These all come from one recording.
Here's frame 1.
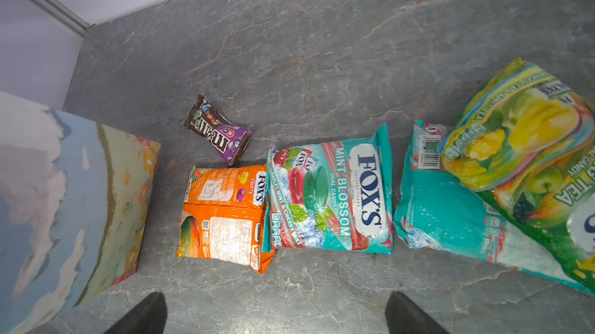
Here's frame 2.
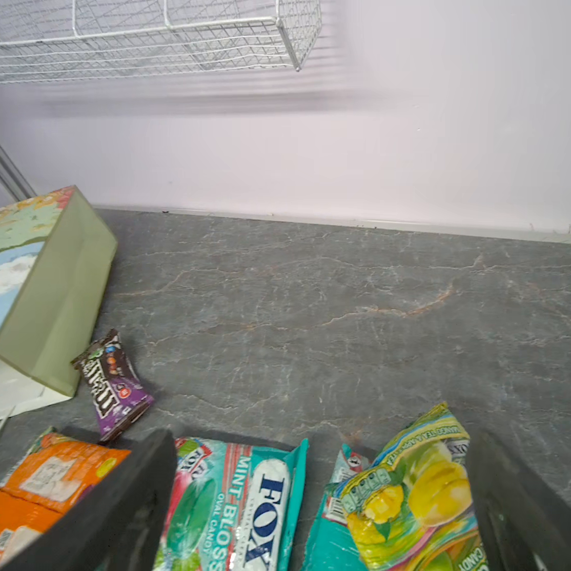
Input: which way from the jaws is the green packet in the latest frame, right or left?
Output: right
